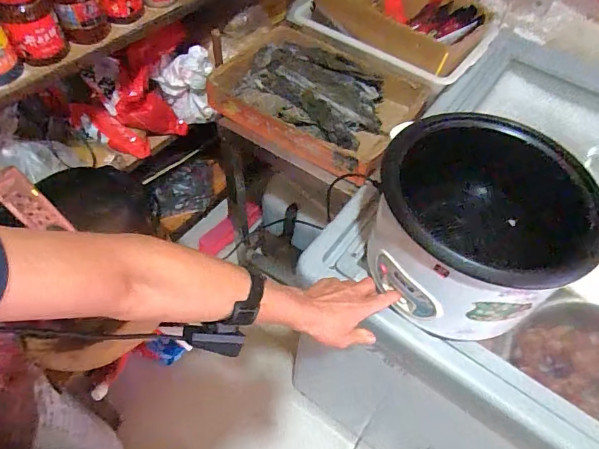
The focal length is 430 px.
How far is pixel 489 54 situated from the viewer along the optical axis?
105.8 cm

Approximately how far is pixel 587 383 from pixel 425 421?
1.602ft

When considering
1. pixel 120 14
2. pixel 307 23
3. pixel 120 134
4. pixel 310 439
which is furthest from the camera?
pixel 310 439

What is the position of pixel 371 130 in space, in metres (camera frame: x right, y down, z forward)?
(0.169, -0.224, 0.987)

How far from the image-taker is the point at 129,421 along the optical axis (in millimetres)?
1320

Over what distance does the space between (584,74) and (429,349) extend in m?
0.911

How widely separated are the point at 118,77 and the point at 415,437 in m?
1.295

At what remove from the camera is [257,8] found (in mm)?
1312

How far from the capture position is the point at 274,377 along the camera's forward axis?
4.482 ft

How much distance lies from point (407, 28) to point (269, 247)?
2.487ft

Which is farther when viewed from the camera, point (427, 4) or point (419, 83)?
point (427, 4)

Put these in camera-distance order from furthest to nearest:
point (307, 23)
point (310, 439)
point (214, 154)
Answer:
point (214, 154)
point (310, 439)
point (307, 23)

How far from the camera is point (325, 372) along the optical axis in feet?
4.425

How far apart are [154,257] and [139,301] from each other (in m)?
0.045

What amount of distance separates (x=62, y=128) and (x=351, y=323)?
937mm

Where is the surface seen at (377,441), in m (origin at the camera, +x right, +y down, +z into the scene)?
(0.225, 0.622, 1.278)

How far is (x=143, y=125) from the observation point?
1.172 metres

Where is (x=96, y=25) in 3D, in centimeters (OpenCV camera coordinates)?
(-43.4, -42.7, 88.9)

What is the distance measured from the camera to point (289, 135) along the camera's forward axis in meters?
0.926

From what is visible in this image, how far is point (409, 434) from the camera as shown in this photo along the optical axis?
1263mm

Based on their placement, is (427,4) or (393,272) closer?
(393,272)

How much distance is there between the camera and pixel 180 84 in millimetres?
1184

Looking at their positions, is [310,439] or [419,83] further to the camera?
[310,439]
